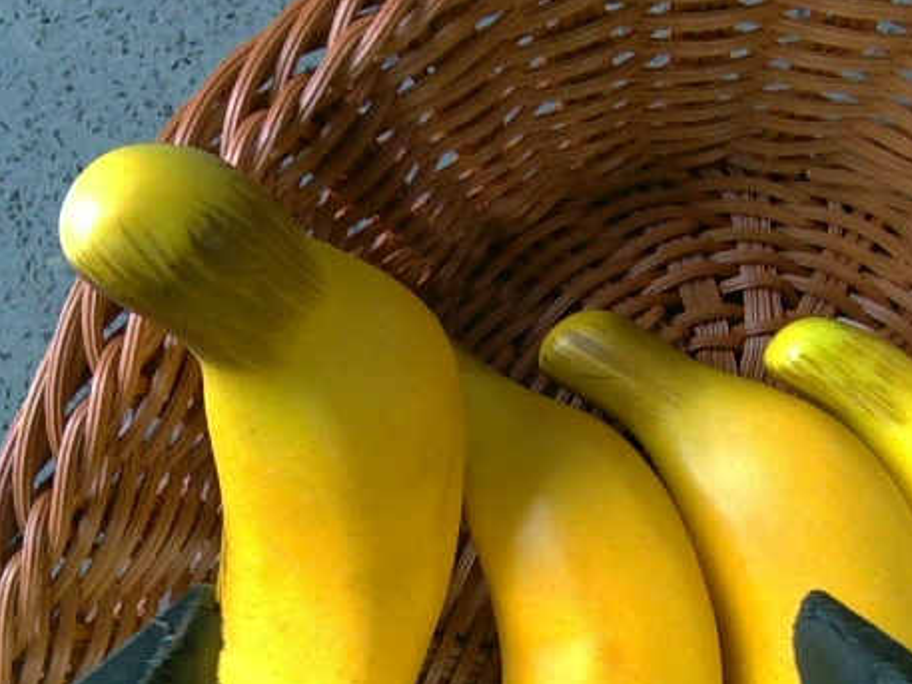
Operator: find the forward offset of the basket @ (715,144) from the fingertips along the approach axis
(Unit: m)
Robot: Estimated 0.09 m.
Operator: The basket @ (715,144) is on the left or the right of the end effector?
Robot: Pretty sure it's right.
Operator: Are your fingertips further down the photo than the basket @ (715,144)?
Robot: Yes.
